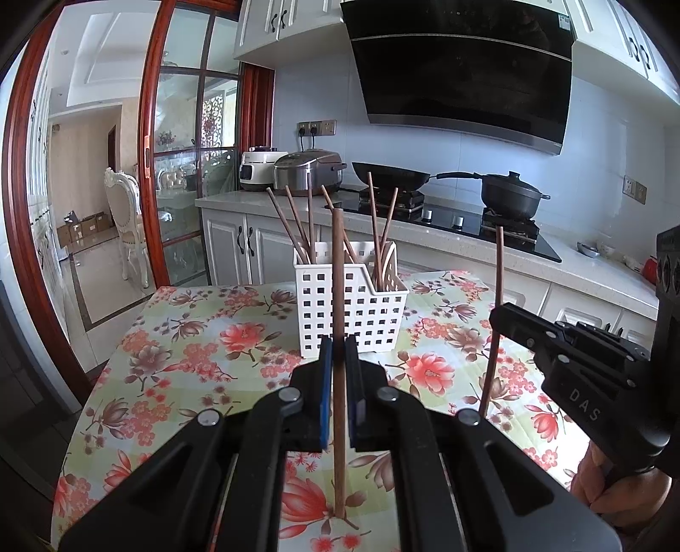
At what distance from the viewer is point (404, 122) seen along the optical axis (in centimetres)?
101.5

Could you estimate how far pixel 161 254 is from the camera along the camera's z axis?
1.181m

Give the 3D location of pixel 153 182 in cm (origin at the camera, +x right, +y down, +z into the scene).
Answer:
(-93.7, -49.0, 101.6)

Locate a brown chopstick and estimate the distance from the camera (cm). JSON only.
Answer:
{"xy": [339, 297], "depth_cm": 14.3}

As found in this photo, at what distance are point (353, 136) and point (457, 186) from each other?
1.970 ft

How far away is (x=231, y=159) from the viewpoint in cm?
149.9

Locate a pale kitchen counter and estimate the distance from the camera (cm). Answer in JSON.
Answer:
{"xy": [468, 242], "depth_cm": 63.0}

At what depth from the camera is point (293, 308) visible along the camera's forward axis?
1.591 feet

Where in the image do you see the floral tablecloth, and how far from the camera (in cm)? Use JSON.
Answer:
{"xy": [191, 348], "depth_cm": 35.8}

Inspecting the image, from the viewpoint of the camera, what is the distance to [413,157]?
44.86 inches

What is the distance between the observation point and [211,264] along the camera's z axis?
1.332 meters

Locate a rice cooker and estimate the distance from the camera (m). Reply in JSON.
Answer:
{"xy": [308, 172], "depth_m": 1.083}

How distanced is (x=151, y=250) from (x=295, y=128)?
1091mm

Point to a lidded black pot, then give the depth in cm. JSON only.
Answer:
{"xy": [512, 200], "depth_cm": 68.5}

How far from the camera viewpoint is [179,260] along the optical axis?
134.9 centimetres

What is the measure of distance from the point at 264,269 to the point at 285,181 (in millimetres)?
400

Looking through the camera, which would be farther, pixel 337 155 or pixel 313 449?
pixel 337 155

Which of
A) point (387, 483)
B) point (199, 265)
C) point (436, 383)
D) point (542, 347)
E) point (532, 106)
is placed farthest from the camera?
point (199, 265)

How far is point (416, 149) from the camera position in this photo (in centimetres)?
111.7

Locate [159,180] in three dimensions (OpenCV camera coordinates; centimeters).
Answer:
(-95.6, -52.8, 108.6)

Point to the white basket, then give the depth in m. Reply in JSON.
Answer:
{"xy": [353, 314], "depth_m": 0.341}

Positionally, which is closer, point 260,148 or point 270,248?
point 270,248

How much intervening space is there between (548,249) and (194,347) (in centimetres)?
96.5
